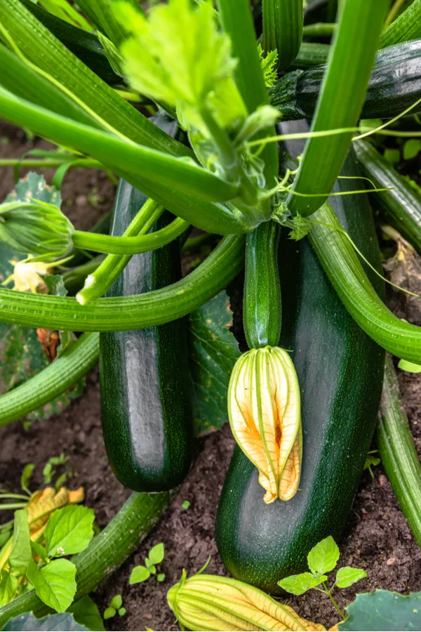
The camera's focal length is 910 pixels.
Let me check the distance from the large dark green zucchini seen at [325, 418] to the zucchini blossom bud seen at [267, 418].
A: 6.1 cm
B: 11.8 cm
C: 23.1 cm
A
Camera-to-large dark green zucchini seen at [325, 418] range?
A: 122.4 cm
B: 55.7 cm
B
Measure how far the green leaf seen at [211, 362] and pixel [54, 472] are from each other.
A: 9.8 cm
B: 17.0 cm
B
